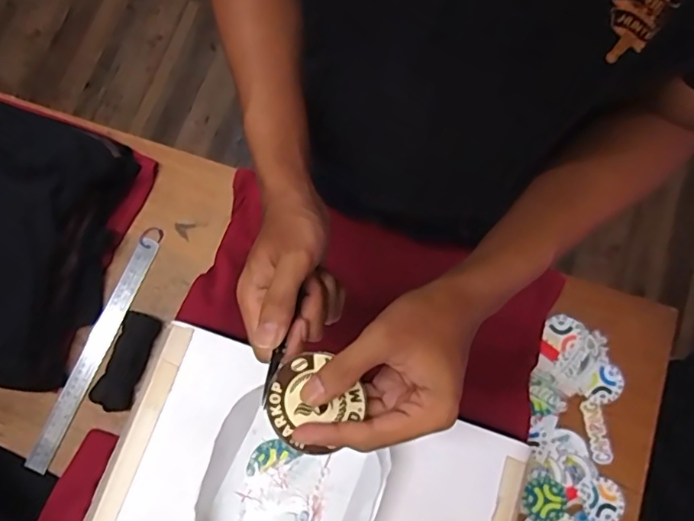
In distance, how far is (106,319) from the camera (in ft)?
2.39

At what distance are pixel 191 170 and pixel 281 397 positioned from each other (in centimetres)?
53.1

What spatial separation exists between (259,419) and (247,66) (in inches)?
13.28

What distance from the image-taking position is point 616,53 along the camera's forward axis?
28.5 centimetres

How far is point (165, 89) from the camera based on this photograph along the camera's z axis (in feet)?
5.44

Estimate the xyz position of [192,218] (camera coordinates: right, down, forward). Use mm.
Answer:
(-223, -60, 765)

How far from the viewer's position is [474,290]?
0.36 metres

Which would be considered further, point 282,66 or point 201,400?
point 201,400

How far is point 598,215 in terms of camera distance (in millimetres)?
389

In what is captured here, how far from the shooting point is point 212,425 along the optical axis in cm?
56.1

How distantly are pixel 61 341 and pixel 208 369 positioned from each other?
0.26m

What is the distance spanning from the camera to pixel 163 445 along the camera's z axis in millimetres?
544

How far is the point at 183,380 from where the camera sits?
0.56 meters

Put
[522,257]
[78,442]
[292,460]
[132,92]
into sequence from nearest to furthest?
[522,257]
[292,460]
[78,442]
[132,92]

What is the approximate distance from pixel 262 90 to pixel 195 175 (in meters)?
0.39

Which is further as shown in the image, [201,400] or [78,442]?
[78,442]

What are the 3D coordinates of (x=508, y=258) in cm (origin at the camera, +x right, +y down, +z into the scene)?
(11.1, -0.1, 37.2)

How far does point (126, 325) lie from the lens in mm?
719

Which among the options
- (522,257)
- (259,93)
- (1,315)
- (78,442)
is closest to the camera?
(522,257)

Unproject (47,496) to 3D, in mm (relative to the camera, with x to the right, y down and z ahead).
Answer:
(-371, 292, 664)

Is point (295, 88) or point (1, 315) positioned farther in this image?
point (1, 315)

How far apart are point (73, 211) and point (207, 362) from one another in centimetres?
28.3

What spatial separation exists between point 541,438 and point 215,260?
48.5cm
